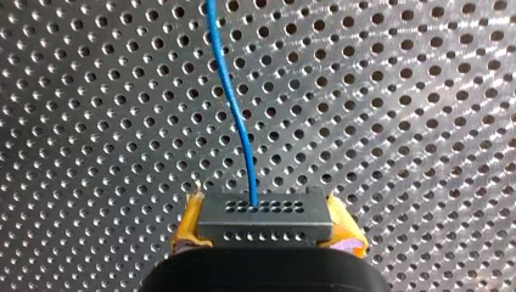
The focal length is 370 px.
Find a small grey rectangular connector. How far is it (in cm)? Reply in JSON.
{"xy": [289, 220], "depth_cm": 10.9}
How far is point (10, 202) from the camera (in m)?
0.341
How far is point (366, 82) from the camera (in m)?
0.272
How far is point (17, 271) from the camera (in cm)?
37.0
